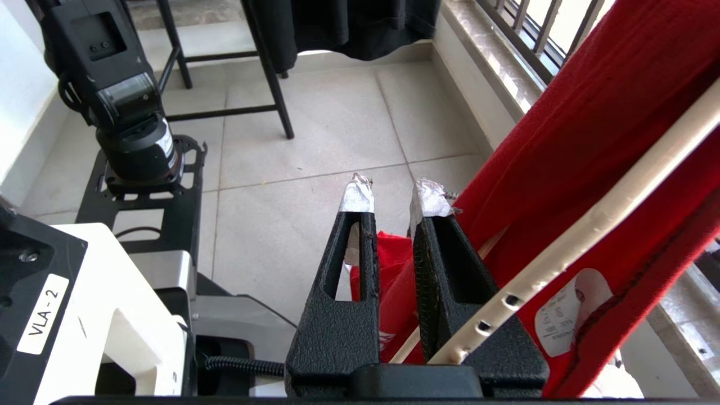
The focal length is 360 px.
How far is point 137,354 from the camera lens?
321 mm

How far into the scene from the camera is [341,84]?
4.881 feet

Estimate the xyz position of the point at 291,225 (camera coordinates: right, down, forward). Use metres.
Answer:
(-0.207, 0.067, 1.073)

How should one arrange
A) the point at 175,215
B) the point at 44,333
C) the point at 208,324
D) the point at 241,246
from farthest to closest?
the point at 241,246 > the point at 208,324 > the point at 175,215 > the point at 44,333

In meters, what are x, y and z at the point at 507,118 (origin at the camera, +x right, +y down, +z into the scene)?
(0.407, -0.236, 1.029)

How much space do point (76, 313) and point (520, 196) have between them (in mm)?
228

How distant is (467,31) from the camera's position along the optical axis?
3.943ft

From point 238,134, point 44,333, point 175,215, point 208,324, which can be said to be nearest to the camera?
point 44,333

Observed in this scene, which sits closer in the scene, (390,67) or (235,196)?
(235,196)

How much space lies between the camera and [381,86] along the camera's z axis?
1474 mm

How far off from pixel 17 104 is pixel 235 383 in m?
1.257

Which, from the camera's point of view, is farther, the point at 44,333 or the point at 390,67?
the point at 390,67

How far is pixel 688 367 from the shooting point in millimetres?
574

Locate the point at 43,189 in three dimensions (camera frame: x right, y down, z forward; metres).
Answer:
(-1.040, -0.041, 1.184)

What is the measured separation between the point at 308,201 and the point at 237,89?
67.5 cm

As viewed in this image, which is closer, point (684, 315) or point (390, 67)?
point (684, 315)

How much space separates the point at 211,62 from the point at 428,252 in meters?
1.605

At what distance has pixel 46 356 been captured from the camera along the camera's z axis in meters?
0.174

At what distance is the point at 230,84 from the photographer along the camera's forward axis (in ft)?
4.954

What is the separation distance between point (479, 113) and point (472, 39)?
9.24 inches

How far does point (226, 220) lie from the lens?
109.0cm

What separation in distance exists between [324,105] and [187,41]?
1.846 ft

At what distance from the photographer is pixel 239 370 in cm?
57.9
